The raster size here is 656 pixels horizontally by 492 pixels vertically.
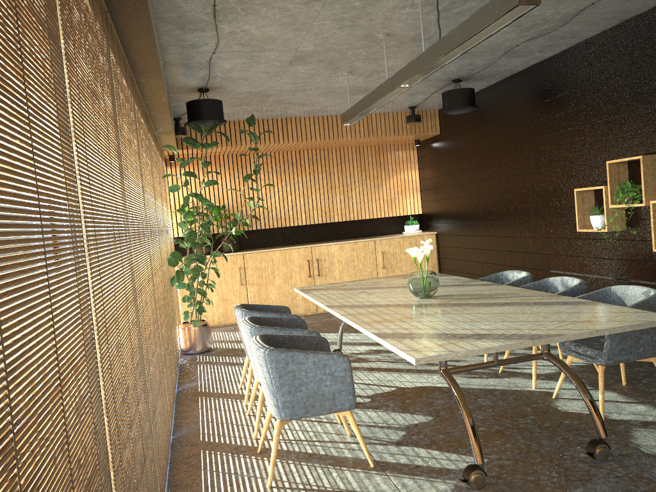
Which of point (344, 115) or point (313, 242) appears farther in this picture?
point (313, 242)

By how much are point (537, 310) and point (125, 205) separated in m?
2.99

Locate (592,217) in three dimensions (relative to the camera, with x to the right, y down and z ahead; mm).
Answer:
(2923, -315, 6284)

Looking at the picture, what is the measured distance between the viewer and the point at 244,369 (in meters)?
6.07

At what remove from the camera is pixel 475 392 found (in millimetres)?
5330

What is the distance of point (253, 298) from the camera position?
33.3 feet

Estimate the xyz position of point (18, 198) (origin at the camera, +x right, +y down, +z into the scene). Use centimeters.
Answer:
(-67, -10, 124)

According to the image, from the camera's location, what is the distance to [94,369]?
1.86 metres

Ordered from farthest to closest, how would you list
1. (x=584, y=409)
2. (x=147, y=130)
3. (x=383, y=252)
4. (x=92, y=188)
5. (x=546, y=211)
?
(x=383, y=252) → (x=546, y=211) → (x=147, y=130) → (x=584, y=409) → (x=92, y=188)

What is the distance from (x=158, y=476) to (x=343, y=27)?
13.3 ft

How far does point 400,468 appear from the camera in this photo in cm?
391

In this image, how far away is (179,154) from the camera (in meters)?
9.75

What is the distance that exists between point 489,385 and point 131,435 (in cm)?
385

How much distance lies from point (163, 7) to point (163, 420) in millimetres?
3144

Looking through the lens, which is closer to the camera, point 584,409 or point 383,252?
point 584,409

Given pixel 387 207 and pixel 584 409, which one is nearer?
pixel 584 409

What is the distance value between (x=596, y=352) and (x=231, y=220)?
698 centimetres

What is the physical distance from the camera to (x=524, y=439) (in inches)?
165

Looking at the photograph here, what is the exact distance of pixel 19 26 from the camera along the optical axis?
1386 mm

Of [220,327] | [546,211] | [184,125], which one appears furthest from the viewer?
[220,327]

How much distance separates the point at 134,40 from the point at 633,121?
4.91 m

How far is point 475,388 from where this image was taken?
17.9 feet

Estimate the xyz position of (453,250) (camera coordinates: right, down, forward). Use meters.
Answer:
(2.27, 0.08, 10.27)
